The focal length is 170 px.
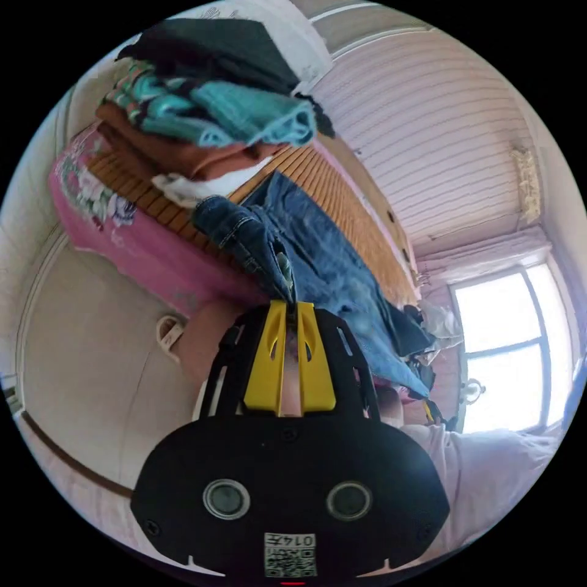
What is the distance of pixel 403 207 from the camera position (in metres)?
1.928

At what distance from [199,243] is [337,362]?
11.69 inches

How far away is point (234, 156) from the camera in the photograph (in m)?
0.164

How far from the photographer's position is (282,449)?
1.63 inches

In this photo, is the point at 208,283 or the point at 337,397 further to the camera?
the point at 208,283

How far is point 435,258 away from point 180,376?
3.437m

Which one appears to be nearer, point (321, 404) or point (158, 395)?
point (321, 404)

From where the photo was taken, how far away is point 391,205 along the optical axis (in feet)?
6.434

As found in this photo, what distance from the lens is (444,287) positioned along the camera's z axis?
2154 mm

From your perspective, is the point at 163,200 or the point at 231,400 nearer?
the point at 231,400

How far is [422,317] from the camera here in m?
0.938

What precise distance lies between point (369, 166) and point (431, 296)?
2.111 meters

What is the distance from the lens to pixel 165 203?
0.226 m

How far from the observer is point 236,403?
0.191 ft

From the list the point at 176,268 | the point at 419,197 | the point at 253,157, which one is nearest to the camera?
the point at 253,157

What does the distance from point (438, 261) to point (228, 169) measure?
10.485 feet

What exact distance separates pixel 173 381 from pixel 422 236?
3334mm

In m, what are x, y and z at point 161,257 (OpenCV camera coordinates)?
(-0.250, -0.077, 0.249)

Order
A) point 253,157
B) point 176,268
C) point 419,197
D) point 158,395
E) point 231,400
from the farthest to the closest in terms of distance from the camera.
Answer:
point 419,197, point 158,395, point 176,268, point 253,157, point 231,400

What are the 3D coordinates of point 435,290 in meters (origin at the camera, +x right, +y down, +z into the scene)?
(2.214, -0.156, 2.242)

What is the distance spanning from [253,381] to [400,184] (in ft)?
8.474

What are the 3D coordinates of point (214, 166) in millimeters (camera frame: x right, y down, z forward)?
(-91, -145, 140)

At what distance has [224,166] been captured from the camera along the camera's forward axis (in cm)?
15.2
